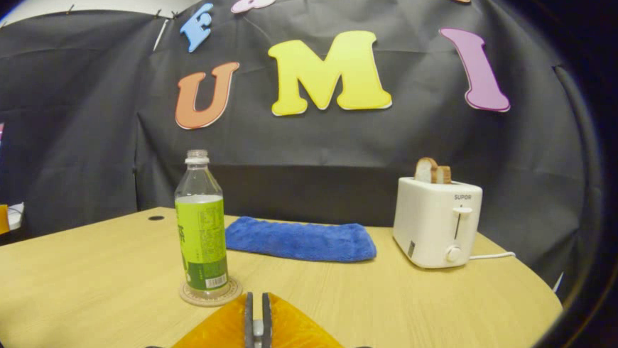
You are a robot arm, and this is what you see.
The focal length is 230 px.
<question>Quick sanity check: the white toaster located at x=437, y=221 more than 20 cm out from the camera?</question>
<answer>Yes</answer>
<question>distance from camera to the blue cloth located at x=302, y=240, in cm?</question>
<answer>45.7 cm</answer>
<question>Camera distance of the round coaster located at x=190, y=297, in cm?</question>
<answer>22.0 cm</answer>
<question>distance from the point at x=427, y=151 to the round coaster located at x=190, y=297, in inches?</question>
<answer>24.0 in</answer>
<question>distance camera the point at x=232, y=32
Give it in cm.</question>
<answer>75.6 cm</answer>
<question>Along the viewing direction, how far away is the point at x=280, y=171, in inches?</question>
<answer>25.9 in</answer>
